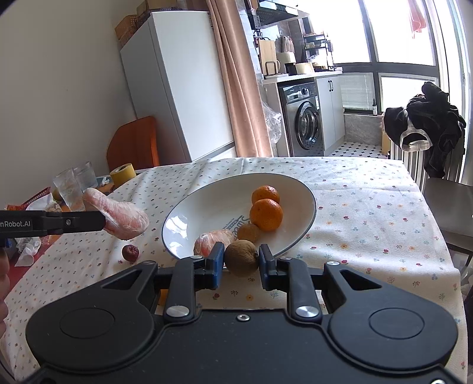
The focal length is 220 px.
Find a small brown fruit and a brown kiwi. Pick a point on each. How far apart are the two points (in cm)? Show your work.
Small brown fruit: pixel (248, 232), depth ≈ 26.5 cm
Brown kiwi: pixel (242, 258), depth ≈ 12.5 cm
Gap across the image ≈ 1.2 cm
Depth gap = 26.5 - 12.5 = 14.0 cm
Total distance = sqrt(gap across the image^2 + depth gap^2) = sqrt(1.2^2 + 14.0^2) = 14.1 cm
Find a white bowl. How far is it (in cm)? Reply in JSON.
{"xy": [207, 203], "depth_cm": 35.8}
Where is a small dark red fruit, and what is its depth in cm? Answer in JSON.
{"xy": [130, 252], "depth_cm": 28.7}
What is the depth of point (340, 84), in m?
2.32
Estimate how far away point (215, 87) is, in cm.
114.8
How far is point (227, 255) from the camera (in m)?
0.13
